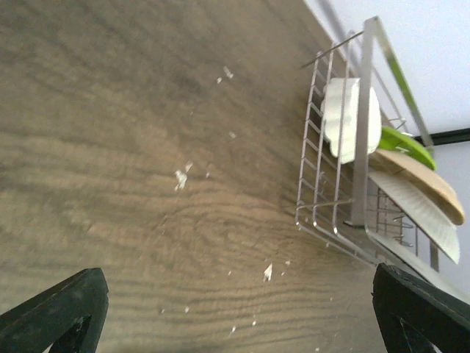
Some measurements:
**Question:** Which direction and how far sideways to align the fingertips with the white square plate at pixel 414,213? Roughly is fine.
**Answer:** Something like 0.25m right.

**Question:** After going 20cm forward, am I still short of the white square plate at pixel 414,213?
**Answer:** yes

